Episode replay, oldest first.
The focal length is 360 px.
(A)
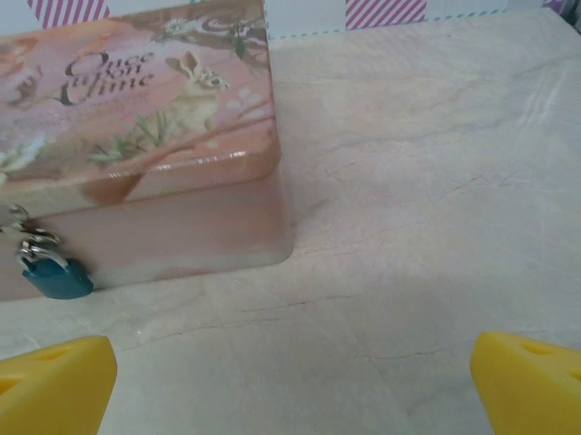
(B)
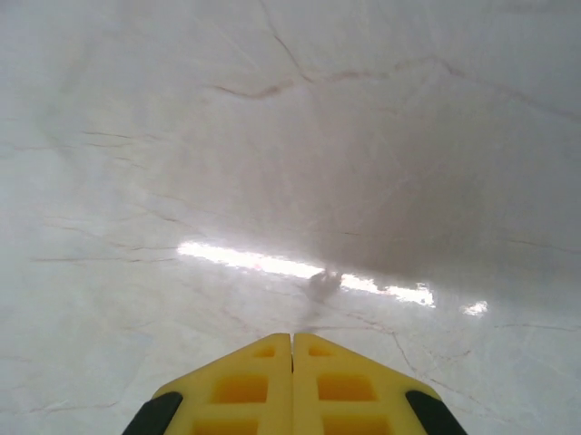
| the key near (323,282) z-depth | 12.3 cm |
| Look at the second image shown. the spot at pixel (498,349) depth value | 11.2 cm |
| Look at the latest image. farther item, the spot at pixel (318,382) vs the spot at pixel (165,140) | the spot at pixel (165,140) |
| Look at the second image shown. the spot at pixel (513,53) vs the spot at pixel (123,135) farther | the spot at pixel (123,135) |
